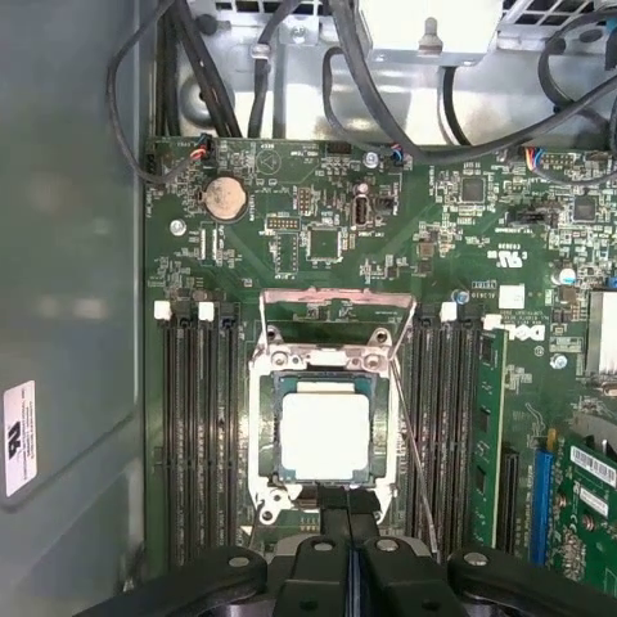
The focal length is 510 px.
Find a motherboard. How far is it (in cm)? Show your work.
Location: (351, 302)
Endpoints: (429, 544), (448, 167)
Size in pixels = √((448 - 429)² + (544 - 167)²) = 377 px
Actual size ≈ 19.6 cm
Depth = focal length · actual size / size in pixels = 510 · 19.6 / 377 = 26.5 cm
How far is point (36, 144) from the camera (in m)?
0.146
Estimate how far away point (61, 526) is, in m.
0.175
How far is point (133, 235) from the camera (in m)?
0.244
